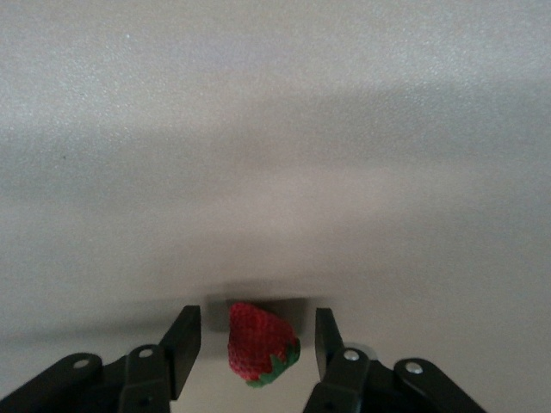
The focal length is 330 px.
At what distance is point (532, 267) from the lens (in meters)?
0.159

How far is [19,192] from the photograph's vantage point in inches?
5.58

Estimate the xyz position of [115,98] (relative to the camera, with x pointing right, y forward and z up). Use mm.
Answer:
(-65, 132, 45)

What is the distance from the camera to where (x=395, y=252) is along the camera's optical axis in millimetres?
155

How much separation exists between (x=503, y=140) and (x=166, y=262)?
157 mm

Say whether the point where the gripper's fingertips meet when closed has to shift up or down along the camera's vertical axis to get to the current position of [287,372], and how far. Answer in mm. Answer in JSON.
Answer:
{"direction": "down", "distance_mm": 22}

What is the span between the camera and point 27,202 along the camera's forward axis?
143mm

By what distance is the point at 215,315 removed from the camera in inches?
6.34

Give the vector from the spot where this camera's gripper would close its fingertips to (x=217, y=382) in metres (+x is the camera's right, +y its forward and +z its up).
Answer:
(-0.021, 0.008, -0.027)

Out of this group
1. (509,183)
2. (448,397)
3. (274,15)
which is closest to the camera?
(448,397)

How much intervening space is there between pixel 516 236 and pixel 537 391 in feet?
0.309

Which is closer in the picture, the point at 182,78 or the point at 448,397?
the point at 448,397

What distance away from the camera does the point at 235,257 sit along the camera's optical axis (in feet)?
0.502

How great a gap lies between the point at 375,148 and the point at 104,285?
0.138m

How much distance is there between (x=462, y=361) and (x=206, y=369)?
13.4cm

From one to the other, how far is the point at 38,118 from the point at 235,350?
0.125m

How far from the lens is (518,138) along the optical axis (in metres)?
0.142

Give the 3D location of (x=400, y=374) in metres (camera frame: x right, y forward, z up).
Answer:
(0.038, 0.104, -0.052)

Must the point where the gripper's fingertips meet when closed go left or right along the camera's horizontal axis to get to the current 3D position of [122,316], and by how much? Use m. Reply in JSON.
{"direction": "left", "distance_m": 0.065}

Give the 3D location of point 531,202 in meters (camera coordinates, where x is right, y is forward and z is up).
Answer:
(0.115, 0.150, 0.003)

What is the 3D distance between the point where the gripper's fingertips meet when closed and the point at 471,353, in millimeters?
112

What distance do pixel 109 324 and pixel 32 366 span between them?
48mm

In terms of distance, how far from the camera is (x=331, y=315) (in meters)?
0.149

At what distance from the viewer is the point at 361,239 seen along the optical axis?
0.499ft

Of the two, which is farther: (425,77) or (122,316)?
(122,316)

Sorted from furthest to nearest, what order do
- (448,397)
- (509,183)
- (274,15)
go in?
(509,183) → (274,15) → (448,397)

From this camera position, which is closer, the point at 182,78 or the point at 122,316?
the point at 182,78
